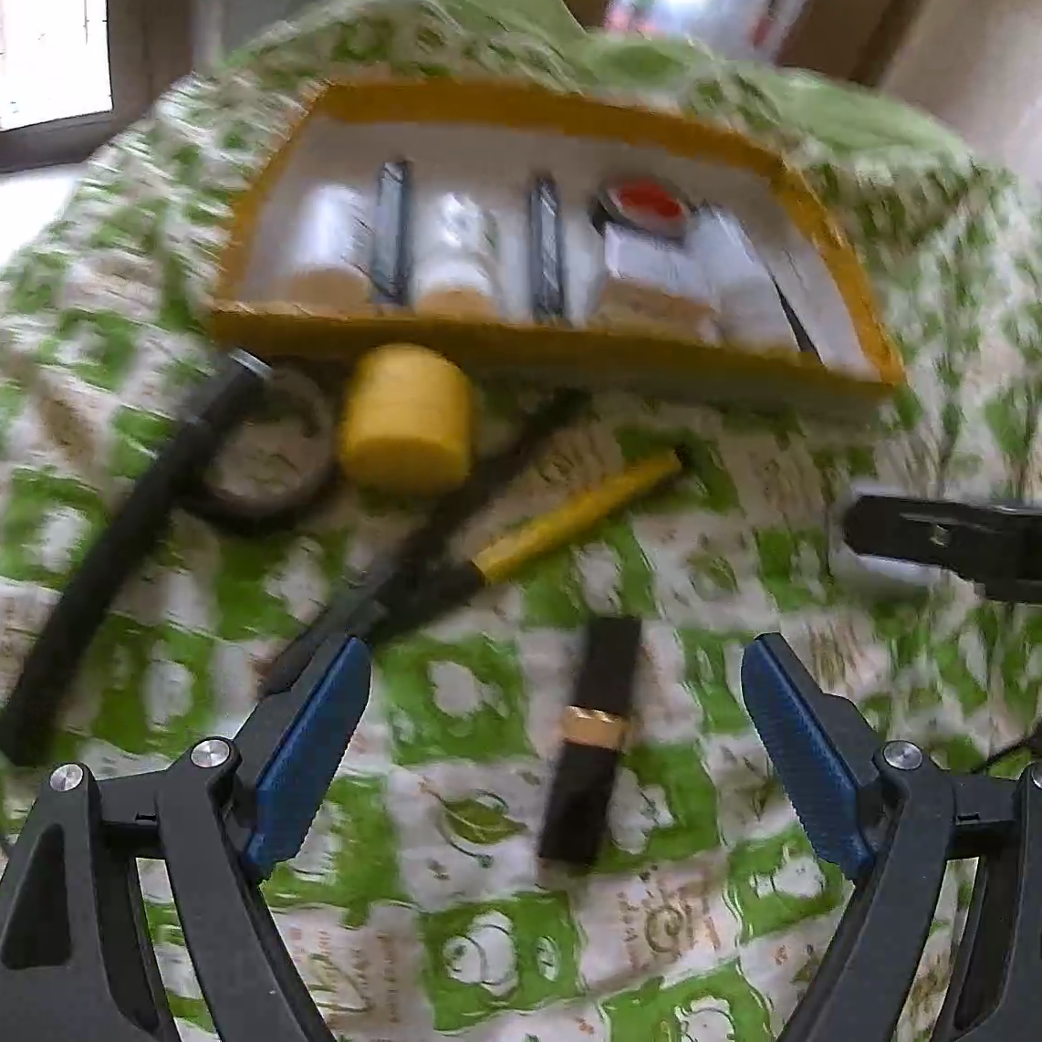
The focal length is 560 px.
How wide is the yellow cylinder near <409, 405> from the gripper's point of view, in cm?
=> about 3.9 centimeters
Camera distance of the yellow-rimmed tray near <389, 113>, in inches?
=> about 10.1 inches
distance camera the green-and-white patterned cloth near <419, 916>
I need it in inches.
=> about 4.2 inches
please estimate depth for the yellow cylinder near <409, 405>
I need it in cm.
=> about 15.6 centimeters
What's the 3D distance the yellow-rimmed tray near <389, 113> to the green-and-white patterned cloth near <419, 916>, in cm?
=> about 35.8 centimeters
